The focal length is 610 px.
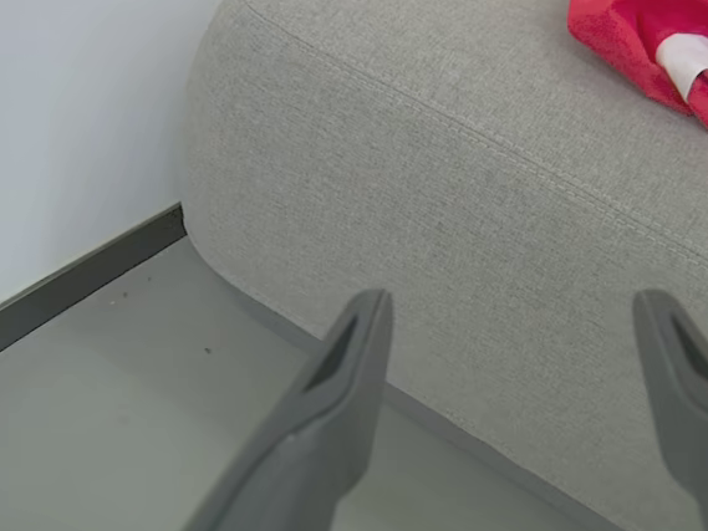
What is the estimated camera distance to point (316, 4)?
0.381 metres

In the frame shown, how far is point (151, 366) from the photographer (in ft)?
1.929

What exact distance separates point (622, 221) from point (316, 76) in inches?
7.74

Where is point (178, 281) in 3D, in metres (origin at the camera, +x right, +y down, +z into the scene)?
(-0.162, 0.014, 0.653)

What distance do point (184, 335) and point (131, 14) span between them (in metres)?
0.275

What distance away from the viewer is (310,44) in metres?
0.372

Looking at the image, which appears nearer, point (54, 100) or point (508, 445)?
point (508, 445)

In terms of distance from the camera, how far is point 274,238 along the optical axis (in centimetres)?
44.1

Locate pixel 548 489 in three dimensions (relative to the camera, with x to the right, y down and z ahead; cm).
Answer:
(14.5, 17.3, 45.5)

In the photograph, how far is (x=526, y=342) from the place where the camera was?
1.153ft

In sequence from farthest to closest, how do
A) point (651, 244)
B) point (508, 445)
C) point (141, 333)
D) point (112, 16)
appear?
point (141, 333), point (112, 16), point (508, 445), point (651, 244)

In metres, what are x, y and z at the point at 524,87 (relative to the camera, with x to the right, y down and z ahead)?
(0.095, -0.102, 0.333)

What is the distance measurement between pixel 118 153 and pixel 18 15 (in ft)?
0.496

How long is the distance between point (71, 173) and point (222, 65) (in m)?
0.198

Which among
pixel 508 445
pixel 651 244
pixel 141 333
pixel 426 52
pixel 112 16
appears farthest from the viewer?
pixel 141 333

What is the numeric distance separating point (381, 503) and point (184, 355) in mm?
217

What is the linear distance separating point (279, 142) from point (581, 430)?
0.258 metres

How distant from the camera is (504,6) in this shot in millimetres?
377

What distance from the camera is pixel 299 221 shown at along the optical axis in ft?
1.370

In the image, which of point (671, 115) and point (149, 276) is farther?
point (149, 276)

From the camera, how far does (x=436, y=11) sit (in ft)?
1.210

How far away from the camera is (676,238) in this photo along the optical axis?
0.289 metres

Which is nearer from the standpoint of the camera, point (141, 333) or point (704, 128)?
point (704, 128)
